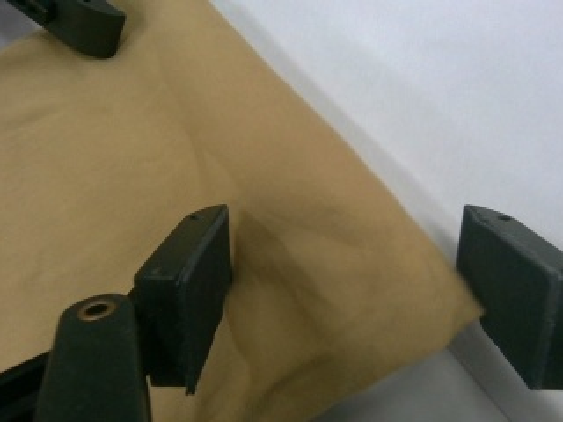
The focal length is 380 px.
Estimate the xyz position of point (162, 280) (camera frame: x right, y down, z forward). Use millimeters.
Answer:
(-21, 12, 69)

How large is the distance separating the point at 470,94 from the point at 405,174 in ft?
0.14

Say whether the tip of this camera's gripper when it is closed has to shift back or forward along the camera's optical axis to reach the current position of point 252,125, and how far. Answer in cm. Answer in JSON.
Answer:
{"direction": "forward", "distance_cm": 2.3}

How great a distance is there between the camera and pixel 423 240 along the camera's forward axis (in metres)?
0.09

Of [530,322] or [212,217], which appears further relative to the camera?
[212,217]

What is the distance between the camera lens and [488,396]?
106 mm

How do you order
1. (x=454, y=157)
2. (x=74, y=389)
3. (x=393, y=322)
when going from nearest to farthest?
(x=74, y=389) → (x=393, y=322) → (x=454, y=157)

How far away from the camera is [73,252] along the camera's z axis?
15.1 centimetres

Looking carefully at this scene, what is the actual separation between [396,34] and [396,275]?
0.384ft

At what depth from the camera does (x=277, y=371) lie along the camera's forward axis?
9.3cm

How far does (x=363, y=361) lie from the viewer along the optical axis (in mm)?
87

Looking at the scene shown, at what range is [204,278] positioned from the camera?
0.08 metres

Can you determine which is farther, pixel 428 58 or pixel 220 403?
pixel 428 58

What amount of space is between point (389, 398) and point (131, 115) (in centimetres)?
15.6

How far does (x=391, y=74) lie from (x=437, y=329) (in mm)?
107

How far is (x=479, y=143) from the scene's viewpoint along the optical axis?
0.435ft

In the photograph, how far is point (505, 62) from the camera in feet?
0.47

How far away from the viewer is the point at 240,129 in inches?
5.41

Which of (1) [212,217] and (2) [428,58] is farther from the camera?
(2) [428,58]

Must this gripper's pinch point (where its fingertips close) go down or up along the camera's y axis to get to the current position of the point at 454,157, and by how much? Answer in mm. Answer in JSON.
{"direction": "up", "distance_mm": 26}

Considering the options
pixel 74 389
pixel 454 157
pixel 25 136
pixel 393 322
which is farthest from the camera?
pixel 25 136

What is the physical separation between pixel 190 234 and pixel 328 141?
2.14 inches

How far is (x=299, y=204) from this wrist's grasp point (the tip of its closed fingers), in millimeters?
15

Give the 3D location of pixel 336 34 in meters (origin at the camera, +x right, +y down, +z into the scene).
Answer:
(0.025, -0.078, 0.167)

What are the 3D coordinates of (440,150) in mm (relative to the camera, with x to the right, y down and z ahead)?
(58, -22, 136)

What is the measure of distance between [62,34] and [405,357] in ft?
0.69

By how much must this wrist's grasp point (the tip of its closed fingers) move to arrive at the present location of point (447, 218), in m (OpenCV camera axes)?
(0.040, -0.004, 0.015)
